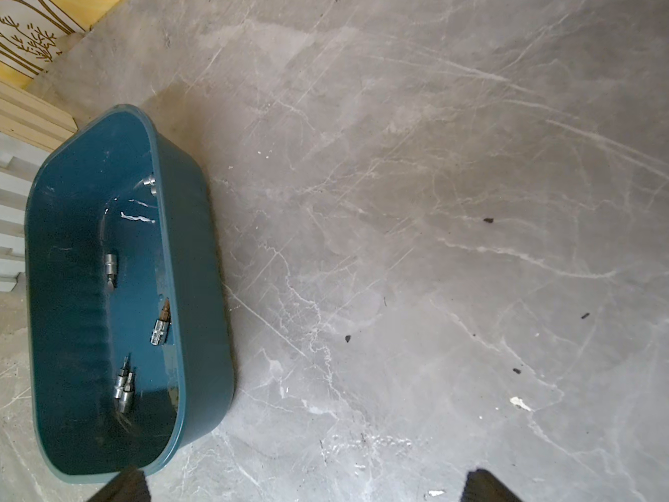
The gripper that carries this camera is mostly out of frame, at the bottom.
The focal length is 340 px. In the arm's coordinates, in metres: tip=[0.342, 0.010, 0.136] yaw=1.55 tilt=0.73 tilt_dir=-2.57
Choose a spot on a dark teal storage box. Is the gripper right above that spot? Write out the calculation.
Dark teal storage box: pixel (95, 213)
Spot straight below the gripper: (393, 406)
Gap right in the picture ≈ -0.282 m
Gap up in the picture ≈ 0.151 m
Picture right, in the arm's axes = (cos(yaw), sin(yaw)) = (cos(1.55), sin(1.55)) = (0.021, 1.000)
Picture up, in the arm's axes = (-sin(yaw), cos(yaw)) = (-1.000, 0.021)
Move = gap right × picture right + gap up × picture up = -0.282 × (0.021, 1.000) + 0.151 × (-1.000, 0.021) = (-0.157, -0.279) m
New position = tip + move = (0.342, 0.010) + (-0.157, -0.279) = (0.185, -0.269) m
Distance to move = √((-0.157)² + (-0.279)²) = 0.320 m
Lined up (within 0.02 m)? 0.320 ≥ 0.02, so no
